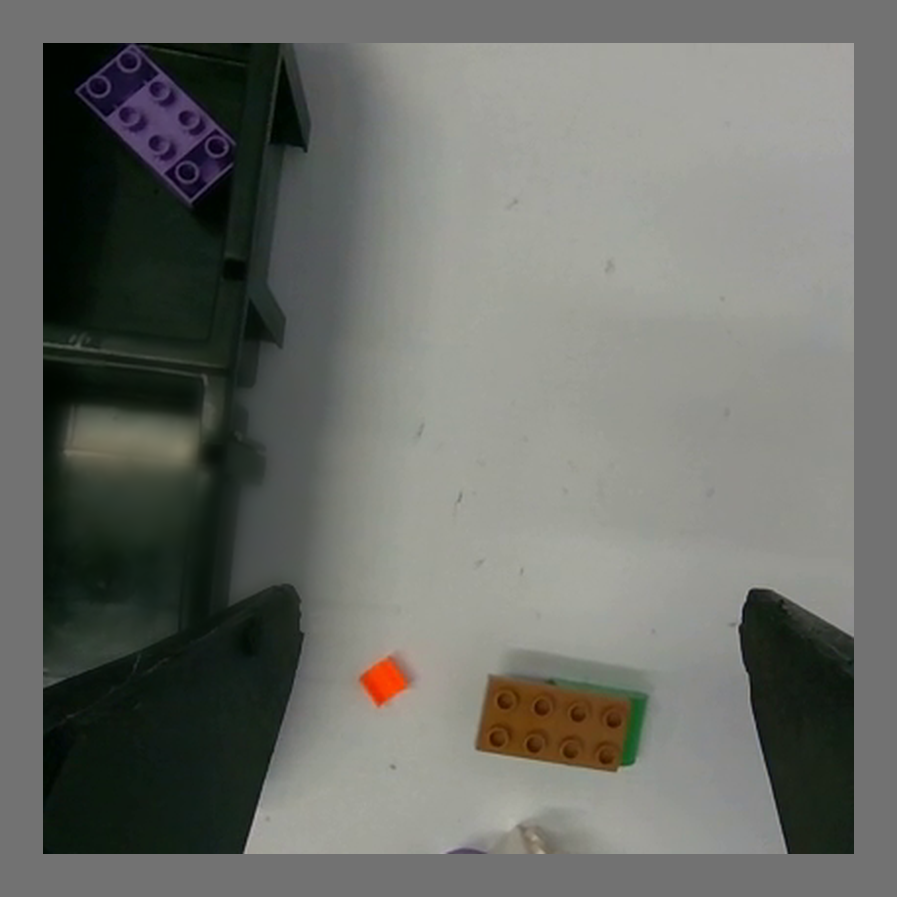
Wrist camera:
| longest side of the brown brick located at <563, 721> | 64mm |
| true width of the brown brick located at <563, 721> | 32mm |
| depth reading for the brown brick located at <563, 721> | 332mm |
